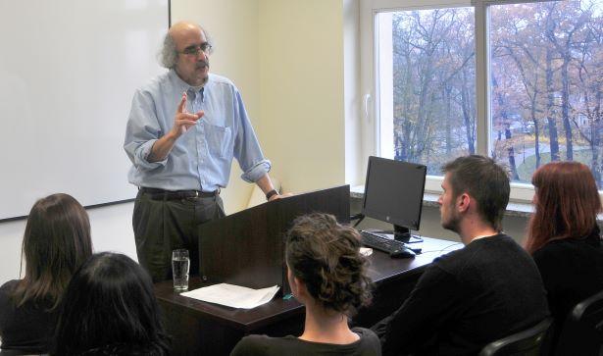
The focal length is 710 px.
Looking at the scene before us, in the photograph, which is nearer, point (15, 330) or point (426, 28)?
point (15, 330)

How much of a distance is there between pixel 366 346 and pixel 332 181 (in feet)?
9.51

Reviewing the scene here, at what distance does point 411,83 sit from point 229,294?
2.39 metres

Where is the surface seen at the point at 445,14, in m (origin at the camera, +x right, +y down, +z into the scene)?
(0.85, -0.97, 4.21)

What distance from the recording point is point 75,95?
11.6 ft

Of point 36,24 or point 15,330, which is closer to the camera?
point 15,330

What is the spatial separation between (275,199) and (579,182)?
105cm

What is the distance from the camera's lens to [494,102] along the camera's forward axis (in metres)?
4.05

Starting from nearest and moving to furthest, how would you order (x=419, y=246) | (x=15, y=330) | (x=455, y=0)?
(x=15, y=330) < (x=419, y=246) < (x=455, y=0)

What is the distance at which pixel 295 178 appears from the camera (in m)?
4.68

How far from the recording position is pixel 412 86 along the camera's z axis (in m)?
4.42

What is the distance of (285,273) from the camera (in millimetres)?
2406

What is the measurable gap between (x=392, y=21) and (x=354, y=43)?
28 cm

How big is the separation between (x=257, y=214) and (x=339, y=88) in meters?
2.08

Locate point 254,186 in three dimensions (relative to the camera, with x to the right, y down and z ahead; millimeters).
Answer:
(-316, 59, 4766)

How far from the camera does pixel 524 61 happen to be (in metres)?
3.88

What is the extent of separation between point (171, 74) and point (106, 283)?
1.73 m

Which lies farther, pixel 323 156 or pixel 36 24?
pixel 323 156

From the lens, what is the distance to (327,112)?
4.48 metres

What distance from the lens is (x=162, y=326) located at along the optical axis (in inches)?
63.3

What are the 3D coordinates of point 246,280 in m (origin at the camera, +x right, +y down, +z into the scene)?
(-0.20, 0.37, 2.55)

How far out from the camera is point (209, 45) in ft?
10.2

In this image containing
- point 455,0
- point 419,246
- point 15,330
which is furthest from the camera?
point 455,0
